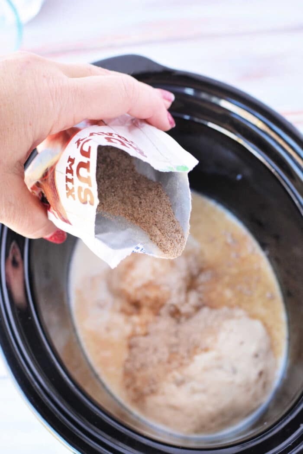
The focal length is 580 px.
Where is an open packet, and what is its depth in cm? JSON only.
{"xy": [116, 187], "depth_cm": 41.2}
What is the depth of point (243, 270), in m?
0.57
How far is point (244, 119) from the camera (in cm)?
47.9
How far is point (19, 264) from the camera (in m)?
0.46
